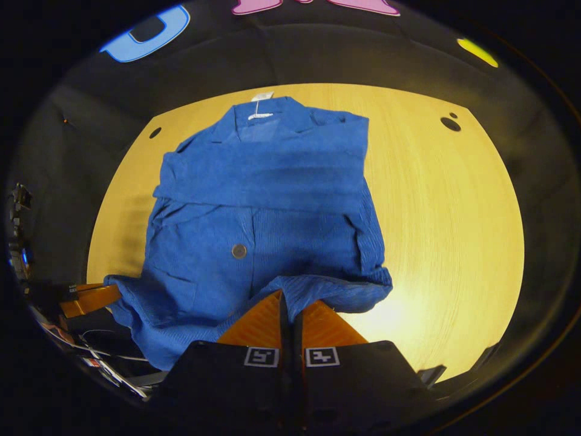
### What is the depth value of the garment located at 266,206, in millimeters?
Roughly 267 millimeters from the viewpoint.

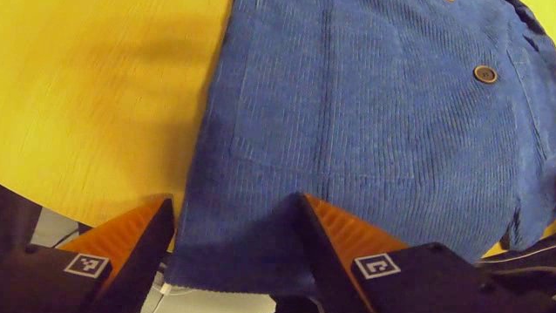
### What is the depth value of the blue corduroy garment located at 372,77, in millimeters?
Roughly 173 millimeters from the viewpoint.

